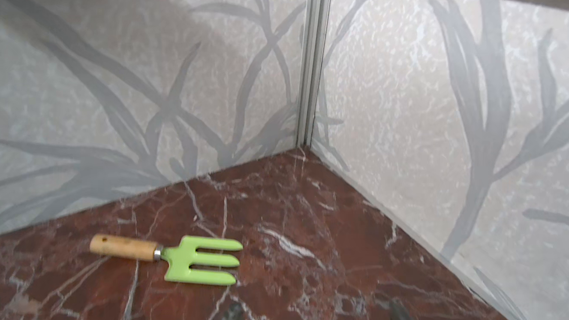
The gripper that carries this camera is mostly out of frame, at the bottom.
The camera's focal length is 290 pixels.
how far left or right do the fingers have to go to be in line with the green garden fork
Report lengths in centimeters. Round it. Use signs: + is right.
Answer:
-18
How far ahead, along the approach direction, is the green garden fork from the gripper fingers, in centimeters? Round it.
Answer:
23
